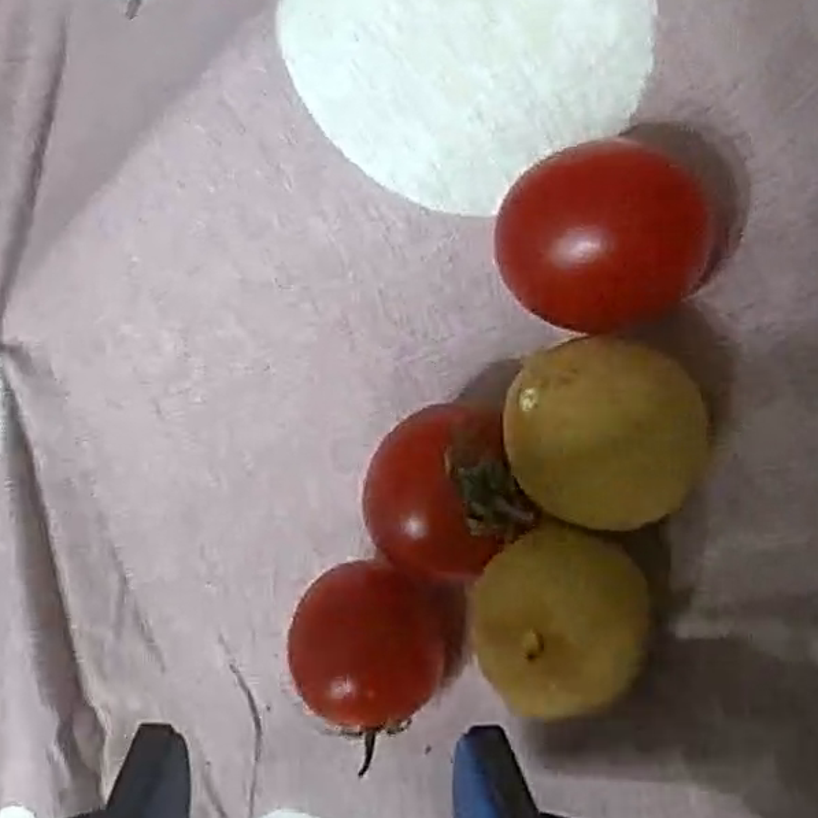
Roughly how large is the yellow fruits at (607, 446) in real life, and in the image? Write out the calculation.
Physical size: about 2.5 cm
Edge pixels: (607, 336), (607, 533)
Size in pixels = 533 - 336 = 197 px
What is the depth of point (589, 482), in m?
0.100
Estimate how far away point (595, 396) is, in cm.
9.6
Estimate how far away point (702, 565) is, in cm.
10.7
